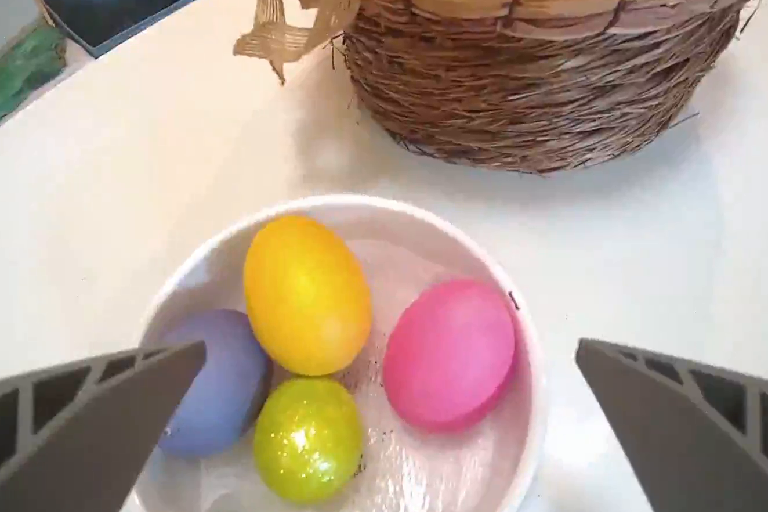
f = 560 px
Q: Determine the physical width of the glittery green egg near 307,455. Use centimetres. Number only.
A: 3.4
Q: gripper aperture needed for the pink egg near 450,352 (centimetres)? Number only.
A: 4.0
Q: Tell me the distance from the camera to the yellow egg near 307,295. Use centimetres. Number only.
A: 17.5
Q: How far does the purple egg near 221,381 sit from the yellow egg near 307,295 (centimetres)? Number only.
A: 3.7
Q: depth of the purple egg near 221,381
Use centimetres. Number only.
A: 16.9
